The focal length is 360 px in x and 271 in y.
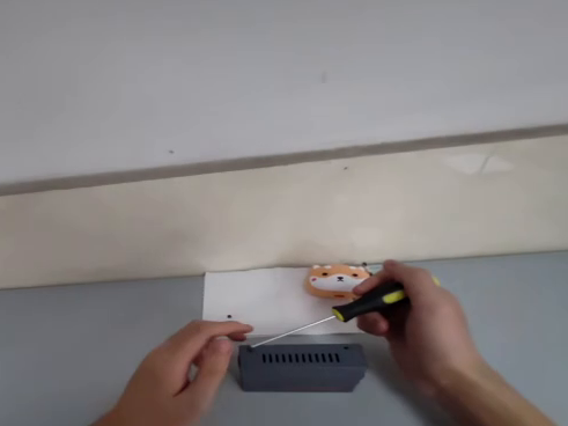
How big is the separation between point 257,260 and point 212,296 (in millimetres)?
82

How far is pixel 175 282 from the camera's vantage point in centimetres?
42.7

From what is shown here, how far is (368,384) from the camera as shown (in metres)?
0.312

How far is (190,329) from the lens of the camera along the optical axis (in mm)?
266

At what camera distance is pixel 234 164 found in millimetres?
365

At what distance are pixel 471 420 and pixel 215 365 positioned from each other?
17.5cm

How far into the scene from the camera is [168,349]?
24.9 cm

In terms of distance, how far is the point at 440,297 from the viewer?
26.7 cm

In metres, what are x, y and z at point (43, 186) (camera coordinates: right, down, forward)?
(-0.250, -0.041, 0.347)

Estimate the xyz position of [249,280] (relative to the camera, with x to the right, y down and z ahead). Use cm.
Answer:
(-4.1, 10.6, 43.1)

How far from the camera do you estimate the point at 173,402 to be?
22.0 cm

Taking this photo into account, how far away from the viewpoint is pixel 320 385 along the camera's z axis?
0.278 meters

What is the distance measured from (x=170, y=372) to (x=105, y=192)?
0.246 meters

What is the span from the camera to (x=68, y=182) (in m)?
0.349

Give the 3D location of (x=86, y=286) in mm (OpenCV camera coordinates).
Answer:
(-253, 121, 413)
